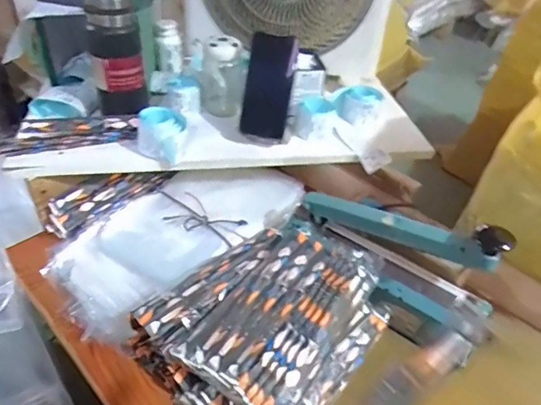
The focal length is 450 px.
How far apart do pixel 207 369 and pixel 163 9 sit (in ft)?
2.279

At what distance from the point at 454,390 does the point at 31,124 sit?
0.826 m

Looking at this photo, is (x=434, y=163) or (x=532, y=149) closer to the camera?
(x=532, y=149)

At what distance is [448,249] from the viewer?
543 mm

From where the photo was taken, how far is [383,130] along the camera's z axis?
817 millimetres

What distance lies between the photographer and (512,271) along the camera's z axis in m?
0.686

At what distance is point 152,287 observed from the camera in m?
0.625

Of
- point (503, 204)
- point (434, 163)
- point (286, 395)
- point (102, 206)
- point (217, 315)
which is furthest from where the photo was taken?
point (434, 163)

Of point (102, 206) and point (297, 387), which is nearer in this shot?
point (297, 387)

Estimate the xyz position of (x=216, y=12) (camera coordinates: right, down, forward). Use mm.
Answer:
(-103, -363, 861)

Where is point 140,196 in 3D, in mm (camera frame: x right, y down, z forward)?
(-215, -10, 748)

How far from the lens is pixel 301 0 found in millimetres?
839

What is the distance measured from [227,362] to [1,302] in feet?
1.030

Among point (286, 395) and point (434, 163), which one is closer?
point (286, 395)

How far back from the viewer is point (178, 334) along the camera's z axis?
0.543 meters

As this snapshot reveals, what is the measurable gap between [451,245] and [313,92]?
39.4 centimetres

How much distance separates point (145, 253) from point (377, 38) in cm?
57.7

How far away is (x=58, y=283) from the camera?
64.7 centimetres

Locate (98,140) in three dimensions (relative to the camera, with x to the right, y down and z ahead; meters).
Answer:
(-0.278, -0.100, 0.726)

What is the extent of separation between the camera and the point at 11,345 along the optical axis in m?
0.701

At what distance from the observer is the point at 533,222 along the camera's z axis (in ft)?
1.959

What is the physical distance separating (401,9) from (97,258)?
151.5cm

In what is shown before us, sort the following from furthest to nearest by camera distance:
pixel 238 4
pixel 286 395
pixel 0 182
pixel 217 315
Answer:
1. pixel 0 182
2. pixel 238 4
3. pixel 217 315
4. pixel 286 395
